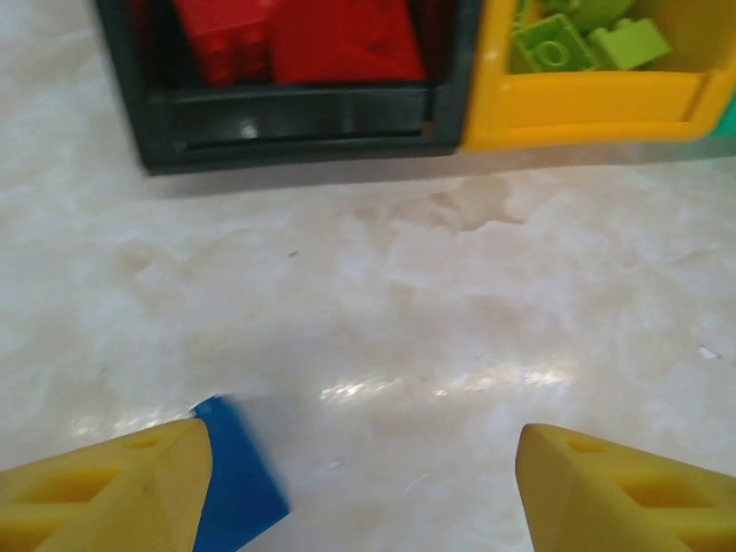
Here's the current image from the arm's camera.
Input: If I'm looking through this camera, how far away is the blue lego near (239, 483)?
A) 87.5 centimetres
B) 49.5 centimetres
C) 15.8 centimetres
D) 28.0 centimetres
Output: C
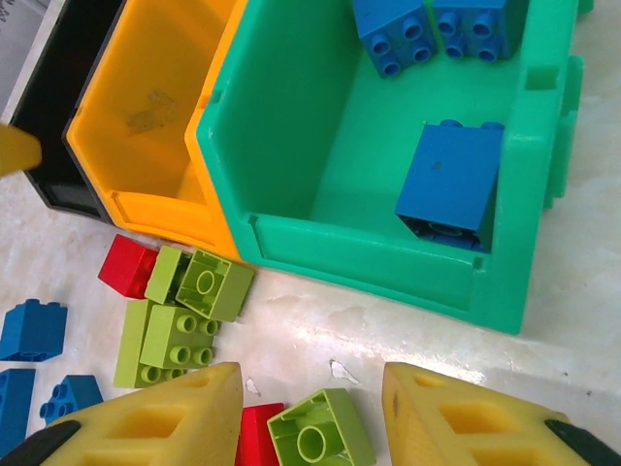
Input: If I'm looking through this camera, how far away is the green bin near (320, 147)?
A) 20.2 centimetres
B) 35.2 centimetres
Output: A
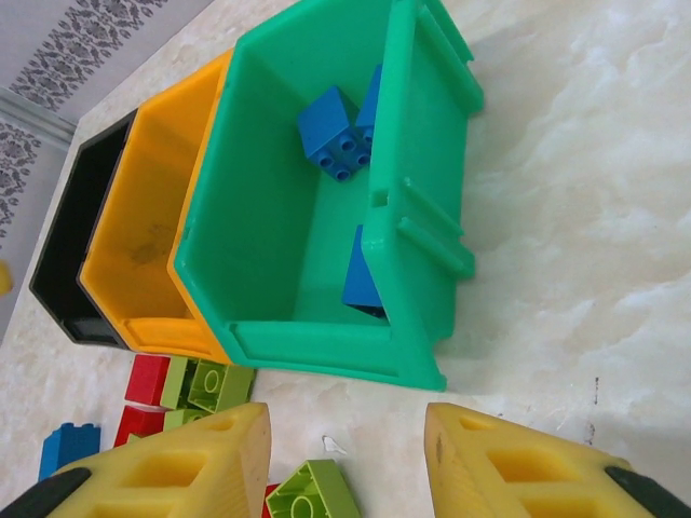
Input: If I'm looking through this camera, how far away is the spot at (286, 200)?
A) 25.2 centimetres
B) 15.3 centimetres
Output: A
